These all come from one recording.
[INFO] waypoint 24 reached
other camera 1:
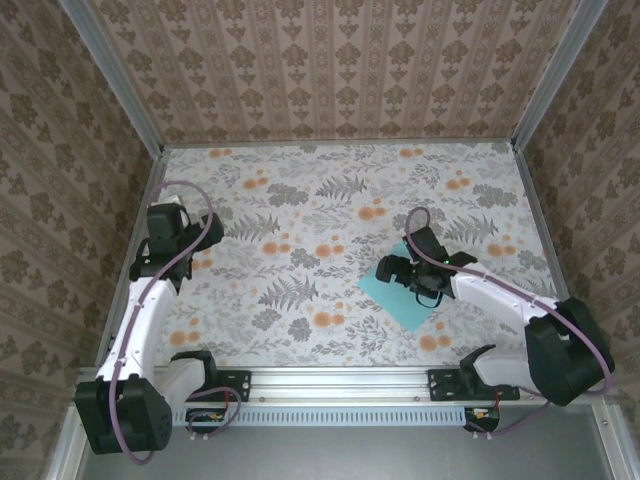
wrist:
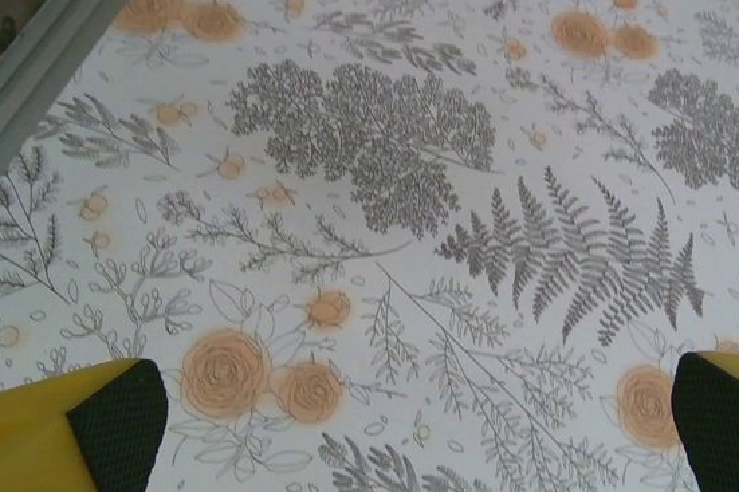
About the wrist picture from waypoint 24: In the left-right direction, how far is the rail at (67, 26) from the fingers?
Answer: 205 millimeters to the left
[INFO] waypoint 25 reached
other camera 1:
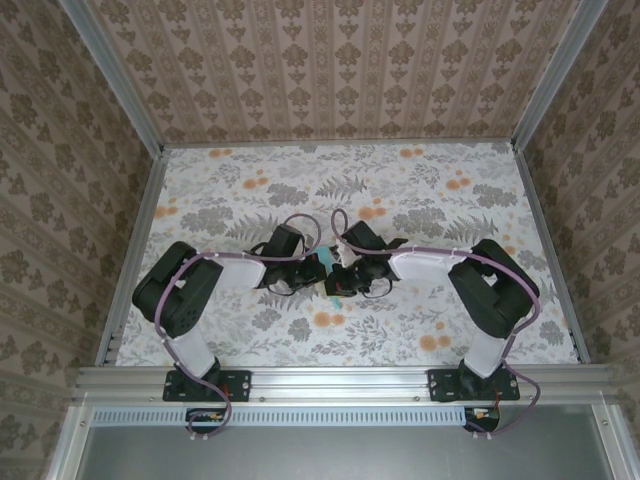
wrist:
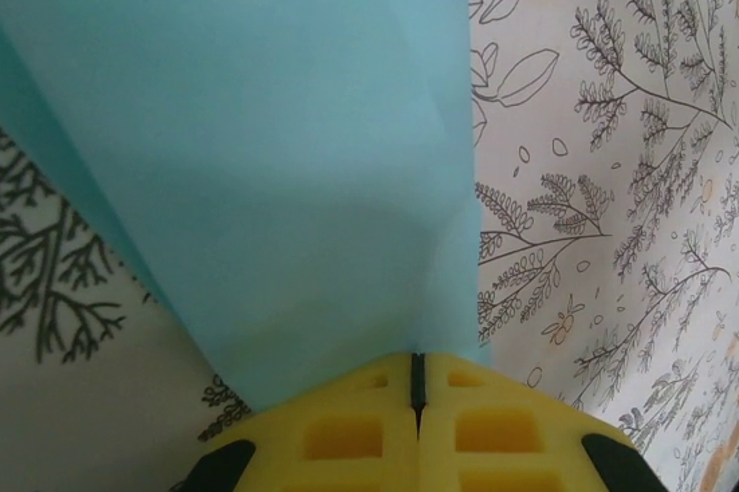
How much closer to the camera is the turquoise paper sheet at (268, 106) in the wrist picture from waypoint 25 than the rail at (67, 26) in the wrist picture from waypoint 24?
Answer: 244 millimeters
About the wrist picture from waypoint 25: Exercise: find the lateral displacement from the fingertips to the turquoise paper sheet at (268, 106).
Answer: 19 millimeters to the left
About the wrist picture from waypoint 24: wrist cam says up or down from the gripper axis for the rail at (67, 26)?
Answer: Up
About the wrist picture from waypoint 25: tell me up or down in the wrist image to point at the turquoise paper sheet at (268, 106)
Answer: Up
